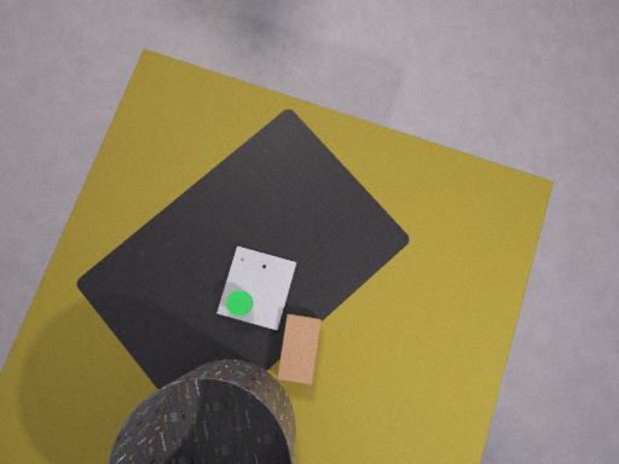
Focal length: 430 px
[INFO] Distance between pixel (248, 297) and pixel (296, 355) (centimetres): 10.4
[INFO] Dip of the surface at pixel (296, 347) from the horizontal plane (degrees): 0
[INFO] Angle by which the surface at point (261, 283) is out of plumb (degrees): 90
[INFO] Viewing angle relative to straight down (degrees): 9
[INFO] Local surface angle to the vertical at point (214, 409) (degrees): 90
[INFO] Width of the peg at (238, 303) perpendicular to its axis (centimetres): 3.5
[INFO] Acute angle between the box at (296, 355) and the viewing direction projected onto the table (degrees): 8
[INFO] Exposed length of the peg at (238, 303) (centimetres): 2.1
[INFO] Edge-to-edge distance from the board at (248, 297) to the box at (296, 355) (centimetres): 0.8
